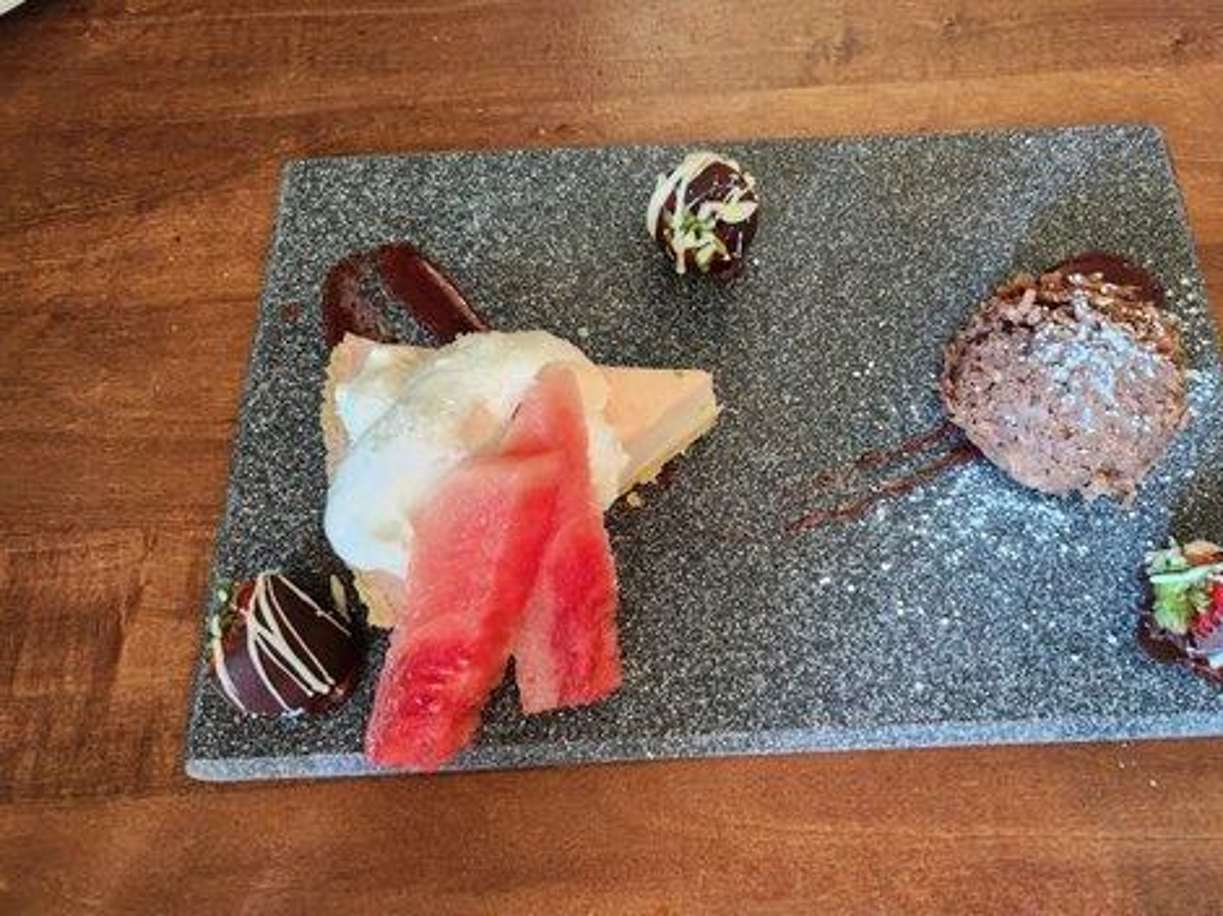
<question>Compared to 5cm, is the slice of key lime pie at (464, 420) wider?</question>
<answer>yes</answer>
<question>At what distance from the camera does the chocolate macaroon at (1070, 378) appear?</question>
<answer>58.5cm</answer>
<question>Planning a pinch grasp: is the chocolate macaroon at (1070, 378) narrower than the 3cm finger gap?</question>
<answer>no</answer>
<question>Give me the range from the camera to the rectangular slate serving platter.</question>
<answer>62.7cm</answer>
